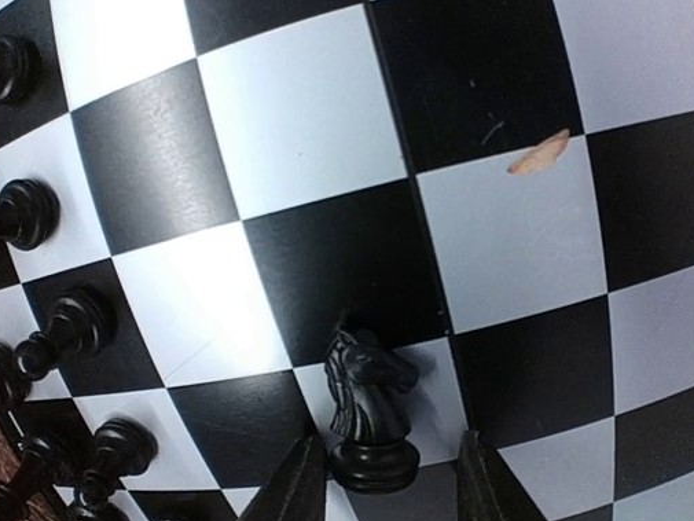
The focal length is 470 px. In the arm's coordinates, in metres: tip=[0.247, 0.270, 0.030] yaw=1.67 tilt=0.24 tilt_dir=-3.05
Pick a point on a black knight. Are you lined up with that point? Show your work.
Black knight: pixel (373, 411)
Where the gripper would land: (391, 460)
Offset right in the picture ~ -0.003 m
Offset up in the picture ~ 0.017 m
Picture right, in the arm's axes = (cos(yaw), sin(yaw)) = (cos(1.67), sin(1.67)) = (-0.099, 0.995)
Picture up, in the arm's axes = (-sin(yaw), cos(yaw)) = (-0.995, -0.099)
Move = offset right * picture right + offset up * picture up = -0.003 * (-0.099, 0.995) + 0.017 * (-0.995, -0.099) = (-0.017, -0.005) m
New position = tip + move = (0.247, 0.270) + (-0.017, -0.005) = (0.230, 0.265) m
Distance to move = sqrt((-0.017)**2 + (-0.005)**2) = 0.018 m
Lined up (within 0.02 m)? 0.018 < 0.02, so yes
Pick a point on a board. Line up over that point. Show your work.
Board: pixel (308, 109)
Where the gripper would land: (391, 460)
Offset right in the picture ~ -0.014 m
Offset up in the picture ~ 0.073 m
Picture right, in the arm's axes = (cos(yaw), sin(yaw)) = (cos(1.67), sin(1.67)) = (-0.099, 0.995)
Picture up, in the arm's axes = (-sin(yaw), cos(yaw)) = (-0.995, -0.099)
Move = offset right * picture right + offset up * picture up = -0.014 * (-0.099, 0.995) + 0.073 * (-0.995, -0.099) = (-0.071, -0.021) m
New position = tip + move = (0.247, 0.270) + (-0.071, -0.021) = (0.176, 0.249) m
Distance to move = sqrt((-0.071)**2 + (-0.021)**2) = 0.074 m
Already lined up (within 0.02 m)? 0.074 >= 0.02, so no
